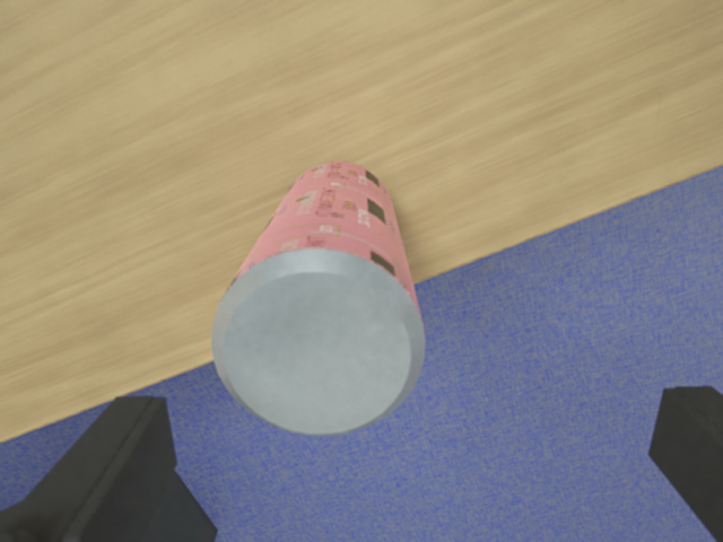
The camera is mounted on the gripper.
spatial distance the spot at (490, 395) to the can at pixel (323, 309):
995 mm.
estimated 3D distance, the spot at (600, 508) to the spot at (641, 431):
226 mm.
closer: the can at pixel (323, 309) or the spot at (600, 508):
The can at pixel (323, 309).
